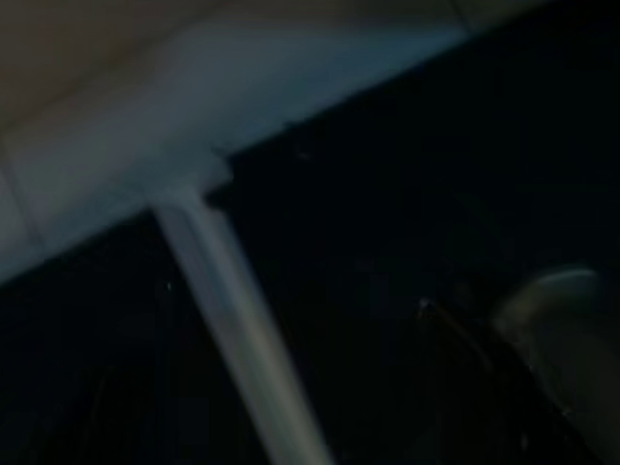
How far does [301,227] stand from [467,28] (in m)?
0.293

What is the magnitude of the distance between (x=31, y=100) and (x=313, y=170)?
1.286 ft

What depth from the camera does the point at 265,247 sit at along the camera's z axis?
2.315ft

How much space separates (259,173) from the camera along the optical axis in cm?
71.1

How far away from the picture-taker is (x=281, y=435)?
693 mm

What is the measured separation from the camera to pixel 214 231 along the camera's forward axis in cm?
71.3

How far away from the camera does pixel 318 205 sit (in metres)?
0.701

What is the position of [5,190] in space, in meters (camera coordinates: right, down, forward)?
(-0.401, -0.055, 0.755)

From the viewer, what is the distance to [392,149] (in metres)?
0.697

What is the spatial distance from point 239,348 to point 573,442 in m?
0.646

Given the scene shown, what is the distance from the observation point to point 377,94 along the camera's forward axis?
2.311 ft

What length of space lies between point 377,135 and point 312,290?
0.194 meters

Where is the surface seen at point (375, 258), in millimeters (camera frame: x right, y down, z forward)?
(73, 30, 692)

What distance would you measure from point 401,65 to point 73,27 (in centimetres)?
43.1

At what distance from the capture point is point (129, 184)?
2.398 feet

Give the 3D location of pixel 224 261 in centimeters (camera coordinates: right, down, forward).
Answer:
(-10.3, 3.4, 71.0)

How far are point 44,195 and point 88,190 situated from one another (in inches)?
2.47

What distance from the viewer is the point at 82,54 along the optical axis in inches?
30.22
